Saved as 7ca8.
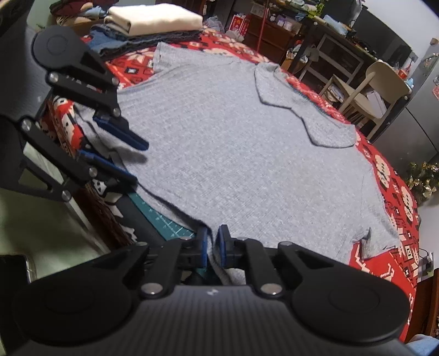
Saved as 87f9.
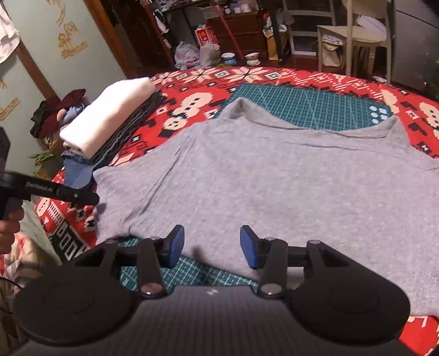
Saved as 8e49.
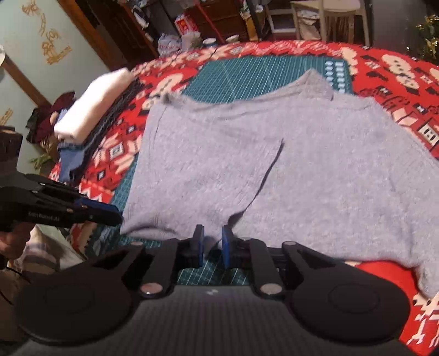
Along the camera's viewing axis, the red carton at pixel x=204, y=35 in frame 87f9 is 169.6 centimeters out.
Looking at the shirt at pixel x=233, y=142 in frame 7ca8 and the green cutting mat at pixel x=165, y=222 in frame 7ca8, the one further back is the shirt.
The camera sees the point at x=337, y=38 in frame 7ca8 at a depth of 113.7 centimeters.
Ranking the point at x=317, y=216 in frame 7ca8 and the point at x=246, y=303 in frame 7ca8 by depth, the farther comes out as the point at x=317, y=216 in frame 7ca8.
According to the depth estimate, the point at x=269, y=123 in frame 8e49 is 22.8 centimeters from the camera.
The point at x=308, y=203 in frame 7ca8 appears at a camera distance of 22.8 centimeters.
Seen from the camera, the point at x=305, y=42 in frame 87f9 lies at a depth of 139.7 centimeters.
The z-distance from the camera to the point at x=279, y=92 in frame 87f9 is 33.3 centimeters.
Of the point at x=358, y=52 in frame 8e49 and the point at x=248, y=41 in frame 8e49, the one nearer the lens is the point at x=358, y=52 in frame 8e49.
